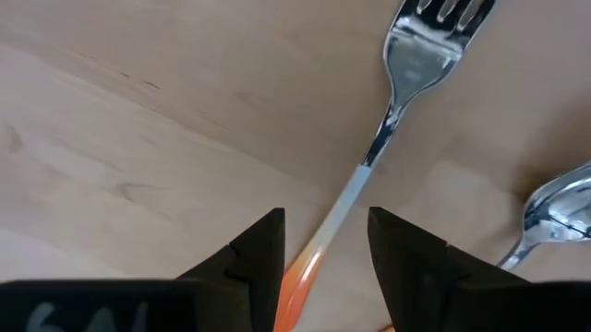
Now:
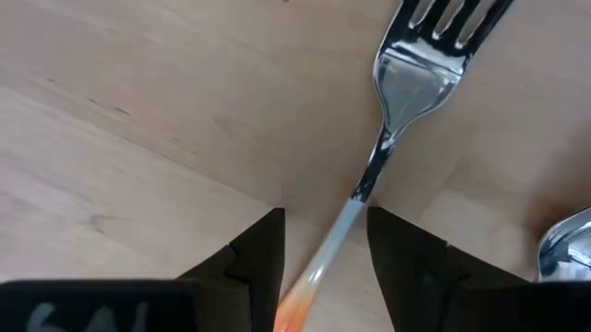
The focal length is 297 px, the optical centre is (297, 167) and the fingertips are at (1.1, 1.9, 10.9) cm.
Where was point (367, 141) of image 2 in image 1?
[376, 113]
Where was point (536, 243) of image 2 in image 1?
[522, 206]
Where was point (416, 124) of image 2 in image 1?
[419, 99]
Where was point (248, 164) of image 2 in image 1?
[265, 134]
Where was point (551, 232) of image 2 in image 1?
[535, 196]
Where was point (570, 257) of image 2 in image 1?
[550, 217]
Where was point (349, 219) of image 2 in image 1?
[358, 186]
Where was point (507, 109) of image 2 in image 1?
[501, 85]
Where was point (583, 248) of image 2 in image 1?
[562, 208]
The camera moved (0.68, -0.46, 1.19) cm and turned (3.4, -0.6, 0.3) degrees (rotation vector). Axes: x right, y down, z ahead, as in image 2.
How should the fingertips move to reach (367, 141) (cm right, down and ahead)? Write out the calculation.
In image 1: (376, 113)
Lens distortion: small
With the camera's turn undone = (376, 113) rotated by (-3.4, 0.6, -0.3) degrees = (378, 130)
Shift in x = 378 − 367 = 11 px
Pixels from centre = 378 − 297 = 81 px
Depth = (focal length × move right − pixels from centre × move ahead) / shift = (297 × 0.68 − 81 × 1.19) / 11 = (201.96 − 96.39) / 11 = 105.57 / 11 = 9.6 cm
Right of the camera = (x − centre x) × depth / focal length = (367 − 297) × 9.6 / 297 = 2.3 cm
Down from the camera = (y − centre y) × depth / focal length = (141 − 167) × 9.6 / 297 = -0.8 cm
Offset = (right, down, depth) − fingertips = (2.3, -0.8, 9.6) − (1.1, 1.9, 10.9) = (1.2, -2.7, -1.3) cm
Between the fingers? no
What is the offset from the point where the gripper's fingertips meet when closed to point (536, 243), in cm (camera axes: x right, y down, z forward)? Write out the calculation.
In image 1: (522, 206)
Lens distortion: small
With the camera's turn undone = (522, 206) rotated by (-3.4, 0.6, -0.3) degrees = (529, 223)
Shift in y = 223 − 243 = -20 px
Pixels from centre = 223 − 167 = 56 px
Depth = (focal length × move down − pixels from centre × move ahead) / shift = (297 × (-0.46) − 56 × 1.19) / (-20) = (-136.62 − 66.64) / (-20) = -203.26 / (-20) = 10.2 cm
Right of the camera = (x − centre x) × depth / focal length = (536 − 297) × 10.2 / 297 = 8.2 cm
Down from the camera = (y − centre y) × depth / focal length = (243 − 167) × 10.2 / 297 = 2.6 cm
Offset = (right, down, depth) − fingertips = (8.2, 2.6, 10.2) − (1.1, 1.9, 10.9) = (7.1, 0.7, -0.7) cm
Between the fingers? no
